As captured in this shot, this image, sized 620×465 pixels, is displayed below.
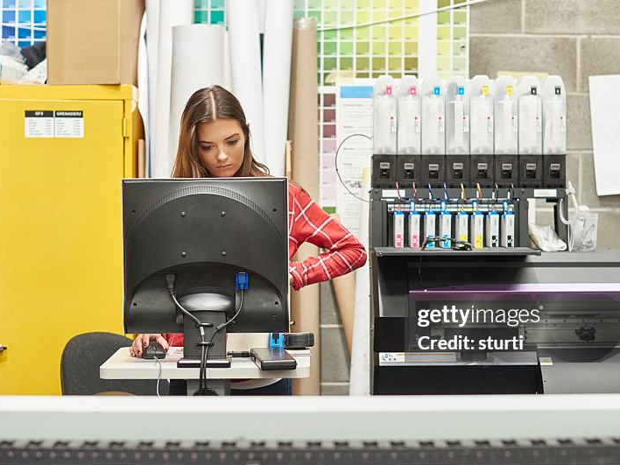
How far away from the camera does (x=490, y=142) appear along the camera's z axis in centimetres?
292

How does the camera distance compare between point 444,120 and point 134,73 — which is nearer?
point 444,120

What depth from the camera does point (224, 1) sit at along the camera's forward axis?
12.5ft

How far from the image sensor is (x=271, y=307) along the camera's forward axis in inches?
76.6

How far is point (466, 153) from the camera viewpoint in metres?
2.93

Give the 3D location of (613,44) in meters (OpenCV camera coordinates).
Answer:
(1.46, -0.91, 3.82)

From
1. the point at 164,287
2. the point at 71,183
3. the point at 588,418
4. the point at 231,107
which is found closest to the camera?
the point at 588,418

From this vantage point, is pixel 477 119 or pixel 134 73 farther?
pixel 134 73

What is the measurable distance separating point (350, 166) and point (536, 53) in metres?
1.05

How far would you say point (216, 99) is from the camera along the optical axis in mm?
2552

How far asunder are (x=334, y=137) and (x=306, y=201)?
3.92 ft

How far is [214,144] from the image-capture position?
256 centimetres

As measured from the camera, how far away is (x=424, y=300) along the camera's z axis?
261 centimetres

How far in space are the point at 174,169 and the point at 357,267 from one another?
2.23ft

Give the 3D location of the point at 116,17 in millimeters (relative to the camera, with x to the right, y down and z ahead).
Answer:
(-803, -896, 3314)

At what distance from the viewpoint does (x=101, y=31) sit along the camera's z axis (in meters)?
3.32

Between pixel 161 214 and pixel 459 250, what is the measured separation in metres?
1.11

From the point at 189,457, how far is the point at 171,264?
1.12 metres

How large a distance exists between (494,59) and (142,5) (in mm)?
1678

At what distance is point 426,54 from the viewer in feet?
12.6

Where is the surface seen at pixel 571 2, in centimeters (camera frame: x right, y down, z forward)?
(126, -111, 382)

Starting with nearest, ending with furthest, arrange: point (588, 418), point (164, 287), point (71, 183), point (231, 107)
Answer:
point (588, 418)
point (164, 287)
point (231, 107)
point (71, 183)

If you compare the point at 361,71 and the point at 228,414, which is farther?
the point at 361,71
